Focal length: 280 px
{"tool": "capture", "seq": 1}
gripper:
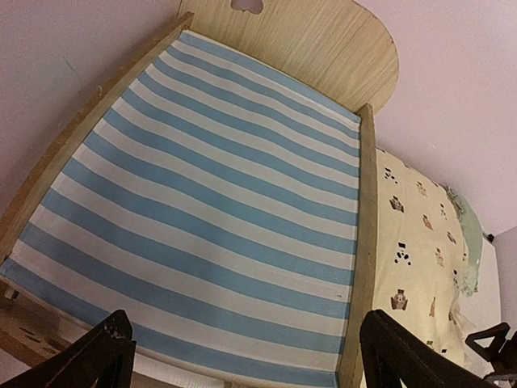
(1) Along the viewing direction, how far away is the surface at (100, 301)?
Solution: approximately 19.2 centimetres
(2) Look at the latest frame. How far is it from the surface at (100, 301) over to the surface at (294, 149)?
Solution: approximately 29.2 centimetres
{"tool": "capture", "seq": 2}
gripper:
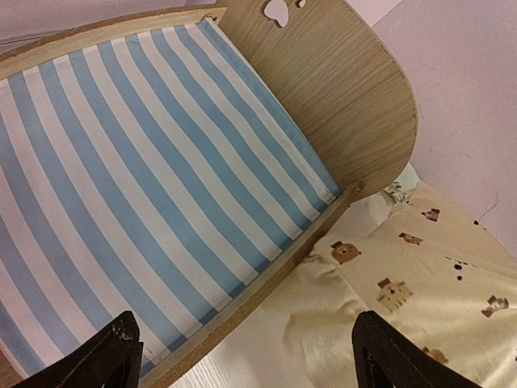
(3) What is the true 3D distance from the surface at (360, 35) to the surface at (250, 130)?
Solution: approximately 18.2 centimetres
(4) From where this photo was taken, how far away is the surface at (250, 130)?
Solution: approximately 34.3 centimetres
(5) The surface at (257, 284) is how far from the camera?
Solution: approximately 26.1 centimetres
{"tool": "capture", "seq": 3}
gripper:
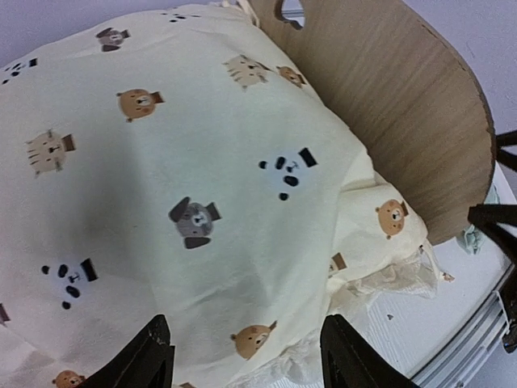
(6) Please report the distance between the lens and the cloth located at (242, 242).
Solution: approximately 15.4 centimetres
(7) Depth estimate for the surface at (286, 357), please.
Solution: approximately 17.3 centimetres
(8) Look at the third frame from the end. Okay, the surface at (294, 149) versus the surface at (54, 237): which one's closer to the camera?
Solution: the surface at (54, 237)
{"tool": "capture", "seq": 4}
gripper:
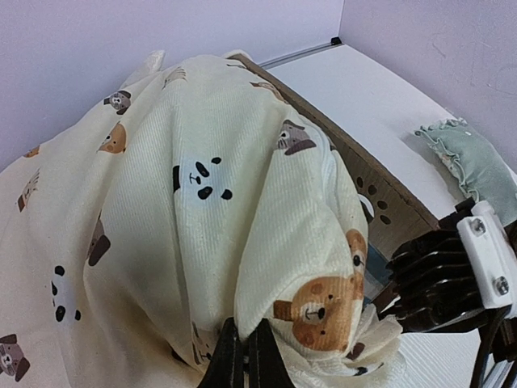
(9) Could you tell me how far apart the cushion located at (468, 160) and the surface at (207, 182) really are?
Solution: approximately 46.0 centimetres
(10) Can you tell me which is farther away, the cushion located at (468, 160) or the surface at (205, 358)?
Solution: the cushion located at (468, 160)
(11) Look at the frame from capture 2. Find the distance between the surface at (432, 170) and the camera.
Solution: approximately 66.7 centimetres
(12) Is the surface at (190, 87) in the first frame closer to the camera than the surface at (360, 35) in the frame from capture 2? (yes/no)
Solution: no
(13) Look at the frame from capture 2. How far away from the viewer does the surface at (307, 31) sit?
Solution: approximately 31.0 centimetres
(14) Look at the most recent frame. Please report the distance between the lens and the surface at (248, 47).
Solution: approximately 59.1 centimetres
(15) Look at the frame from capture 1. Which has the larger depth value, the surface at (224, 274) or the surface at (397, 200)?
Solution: the surface at (397, 200)
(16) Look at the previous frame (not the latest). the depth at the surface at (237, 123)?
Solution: approximately 17.1 centimetres
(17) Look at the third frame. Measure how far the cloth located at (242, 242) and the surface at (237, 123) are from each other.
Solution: approximately 7.4 centimetres
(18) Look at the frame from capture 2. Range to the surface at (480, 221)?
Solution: approximately 56.3 centimetres
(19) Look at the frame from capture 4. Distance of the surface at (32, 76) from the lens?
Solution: approximately 34.8 centimetres
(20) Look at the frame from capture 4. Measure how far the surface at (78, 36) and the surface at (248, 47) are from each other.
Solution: approximately 38.2 centimetres
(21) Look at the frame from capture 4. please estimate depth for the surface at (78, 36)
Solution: approximately 35.8 centimetres
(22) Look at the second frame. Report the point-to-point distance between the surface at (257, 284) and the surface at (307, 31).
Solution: approximately 30.8 centimetres
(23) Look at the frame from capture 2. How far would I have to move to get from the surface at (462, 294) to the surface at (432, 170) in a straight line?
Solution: approximately 60.2 centimetres
